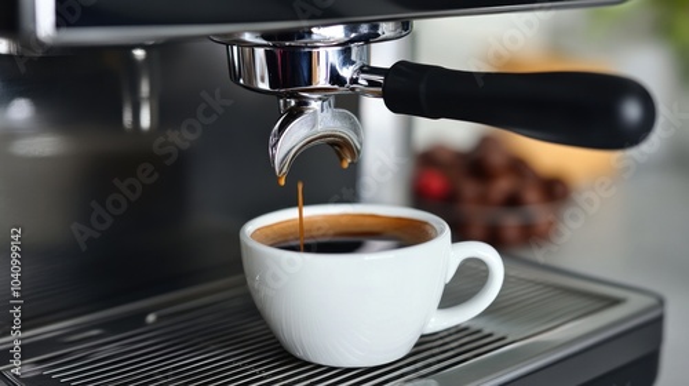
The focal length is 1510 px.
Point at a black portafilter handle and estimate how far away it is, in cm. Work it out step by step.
Position in the image: (527, 102)
Edges: (383, 86), (653, 119)
Span in the image = √((653 − 383)² + (119 − 86)²) = 272 px
Actual span ≈ 10.4 cm
Depth = focal length × actual span ÷ span in the image = 1510 × 10.4 ÷ 272 = 57.7 cm
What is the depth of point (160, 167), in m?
0.76
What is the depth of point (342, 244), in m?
0.70
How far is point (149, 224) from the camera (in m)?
0.76
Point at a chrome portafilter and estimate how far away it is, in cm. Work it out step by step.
Position in the image: (425, 93)
Edges: (230, 76), (652, 113)
Span in the image = √((652 − 230)² + (113 − 76)²) = 424 px
Actual span ≈ 17.2 cm
Depth = focal length × actual span ÷ span in the image = 1510 × 17.2 ÷ 424 = 61.3 cm
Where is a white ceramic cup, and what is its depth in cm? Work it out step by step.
Position in the image: (361, 290)
Edges: (251, 292), (502, 281)
Span in the image = √((502 − 251)² + (292 − 281)²) = 251 px
Actual span ≈ 11.0 cm
Depth = focal length × actual span ÷ span in the image = 1510 × 11.0 ÷ 251 = 66.2 cm
